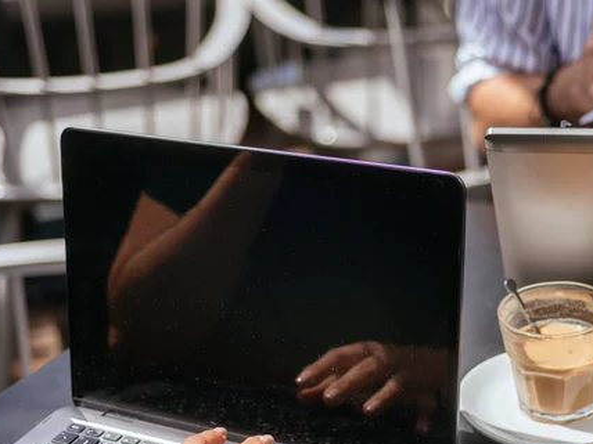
Give the true size of the black laptop bezel @ (172, 421) along its longest axis.
[1] 0.309m
[2] 0.749m
[3] 0.481m
[4] 0.198m
[1] 0.309m
Quick one: depth of the glass of coffee @ (557, 349)?
[1] 1.039m
[2] 0.499m
[1] 1.039m
Depth of the black laptop bezel @ (172, 421) from the viewer?
[1] 0.355m
[2] 0.510m
[3] 0.732m
[4] 1.050m
[4] 1.050m
What depth would a depth sensor at the camera report for the white saucer @ (543, 437)?
[1] 1.015m
[2] 1.472m
[3] 0.699m
[4] 2.135m
[1] 1.015m
